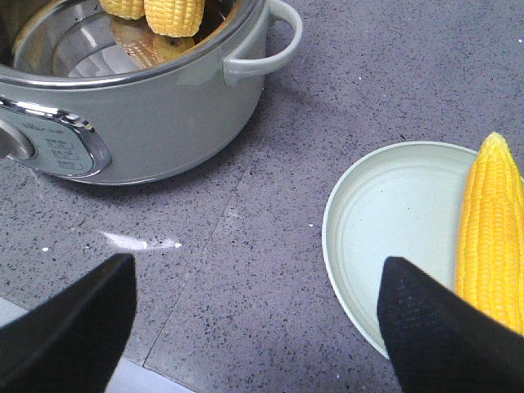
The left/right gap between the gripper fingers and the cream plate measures 12 centimeters right.
